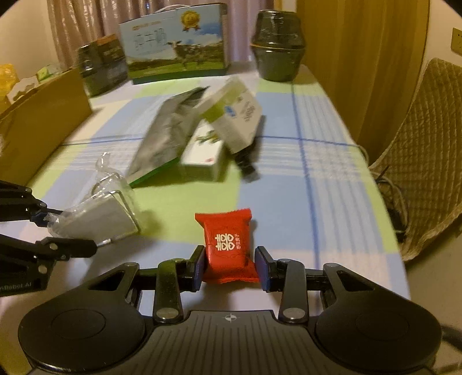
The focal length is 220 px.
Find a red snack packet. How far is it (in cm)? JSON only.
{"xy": [227, 231], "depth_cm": 14.3}
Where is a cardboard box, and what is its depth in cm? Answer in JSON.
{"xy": [182, 42], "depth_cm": 41.8}
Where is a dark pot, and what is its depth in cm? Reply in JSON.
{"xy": [276, 64], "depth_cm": 40.3}
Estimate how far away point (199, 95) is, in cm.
29.0
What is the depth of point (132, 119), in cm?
36.3
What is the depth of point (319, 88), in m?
0.419
